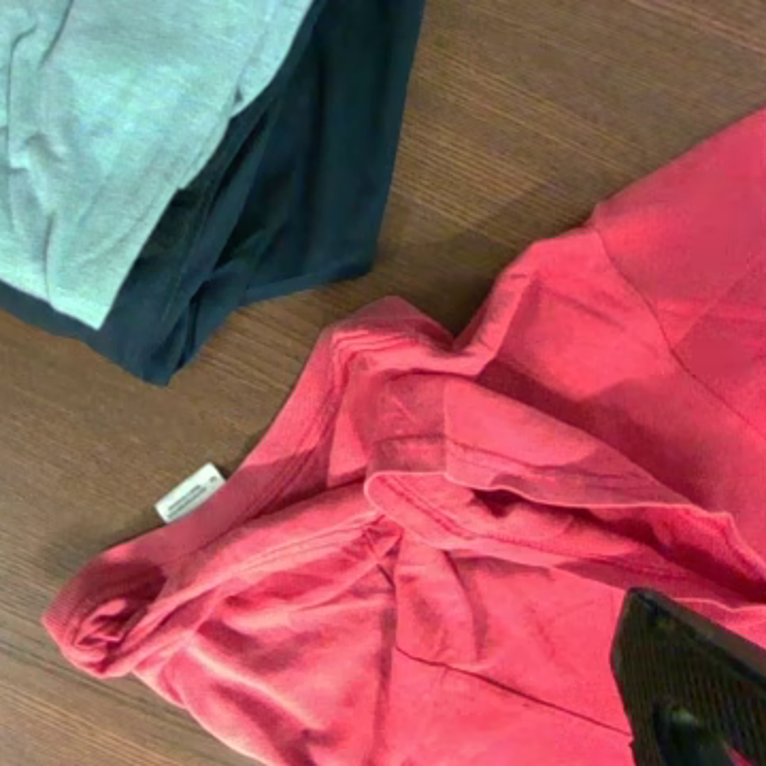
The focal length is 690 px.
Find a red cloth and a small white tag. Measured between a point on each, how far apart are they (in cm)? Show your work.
Red cloth: at (677, 433), depth ≈ 30.1 cm
Small white tag: at (205, 481), depth ≈ 31.4 cm
Offset in the image plane ≈ 20.9 cm
Depth offset = 31.4 - 30.1 = 1.3 cm
Straight-line distance = sqrt(offset in the image plane^2 + depth offset^2) = sqrt(20.9^2 + 1.3^2) = 20.9 cm
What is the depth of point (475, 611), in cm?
30.0
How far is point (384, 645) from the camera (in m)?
0.305
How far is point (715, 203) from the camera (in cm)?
29.8
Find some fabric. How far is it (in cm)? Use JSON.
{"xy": [267, 230], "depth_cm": 28.5}
